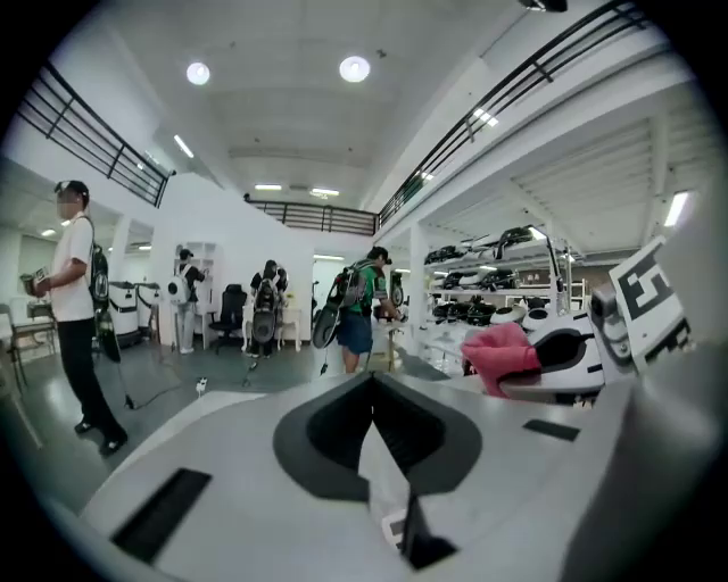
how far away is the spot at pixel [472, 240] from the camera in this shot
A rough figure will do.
approximately 1.9 m
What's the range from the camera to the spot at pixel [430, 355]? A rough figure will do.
approximately 2.7 m
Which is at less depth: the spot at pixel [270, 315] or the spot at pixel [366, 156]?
the spot at pixel [270, 315]
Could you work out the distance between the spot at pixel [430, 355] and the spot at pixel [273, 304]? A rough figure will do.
approximately 2.7 m
